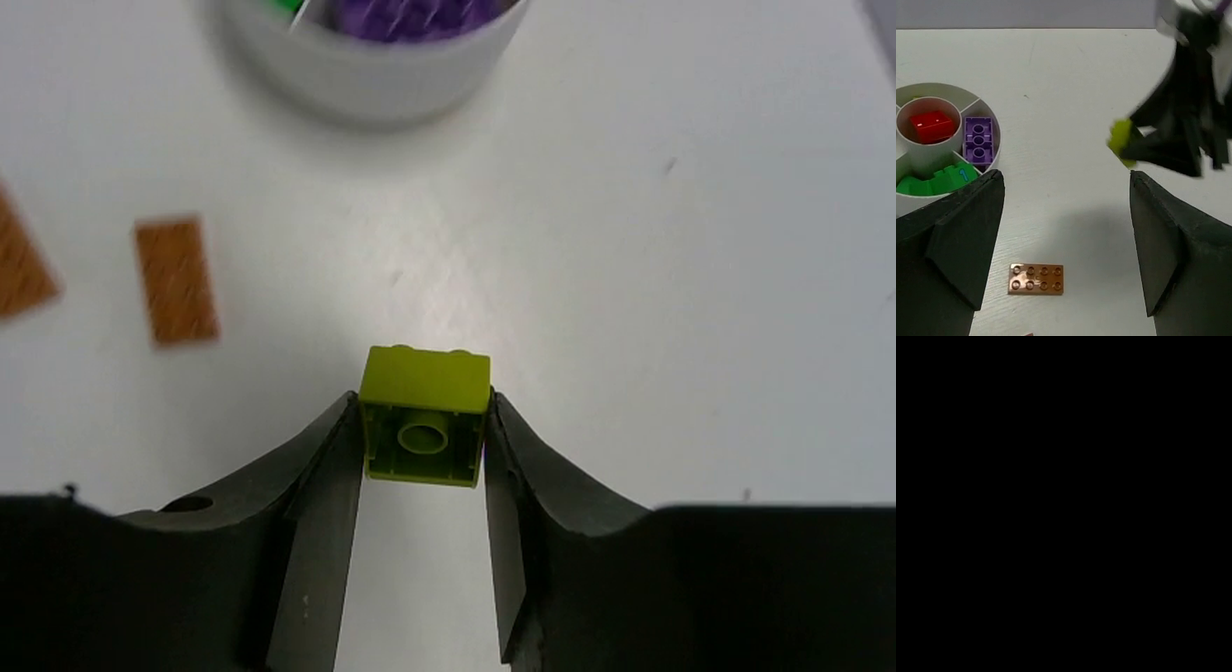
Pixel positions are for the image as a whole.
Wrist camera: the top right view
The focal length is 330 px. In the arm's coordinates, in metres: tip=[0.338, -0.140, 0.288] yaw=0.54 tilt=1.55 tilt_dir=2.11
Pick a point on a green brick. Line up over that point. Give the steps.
Green brick: pixel (931, 181)
Spot straight below the gripper: (1001, 302)
Offset right in the picture: about -0.092 m
Offset up in the picture: about 0.086 m
Picture right, in the arm's axes = (cos(yaw), sin(yaw)) = (cos(0.54), sin(0.54)) = (0.858, 0.514)
Picture up, in the arm's axes = (-sin(yaw), cos(yaw)) = (-0.514, 0.858)
Move = offset right * picture right + offset up * picture up = -0.092 * (0.858, 0.514) + 0.086 * (-0.514, 0.858) = (-0.123, 0.026) m
New position = tip + move = (0.338, -0.140) + (-0.123, 0.026) = (0.215, -0.114) m
Distance to move = sqrt((-0.123)^2 + 0.026^2) = 0.126 m
Lined up already (within 0.02 m)? 0.126 >= 0.02, so no
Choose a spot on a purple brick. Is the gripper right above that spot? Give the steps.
Purple brick: pixel (978, 140)
Spot straight below the gripper: (1001, 302)
Offset right in the picture: about -0.057 m
Offset up in the picture: about 0.152 m
Picture right, in the arm's axes = (cos(yaw), sin(yaw)) = (cos(0.54), sin(0.54)) = (0.858, 0.514)
Picture up, in the arm's axes = (-sin(yaw), cos(yaw)) = (-0.514, 0.858)
Move = offset right * picture right + offset up * picture up = -0.057 * (0.858, 0.514) + 0.152 * (-0.514, 0.858) = (-0.127, 0.101) m
New position = tip + move = (0.338, -0.140) + (-0.127, 0.101) = (0.211, -0.039) m
Distance to move = sqrt((-0.127)^2 + 0.101^2) = 0.162 m
Lined up (within 0.02 m)? 0.162 >= 0.02, so no
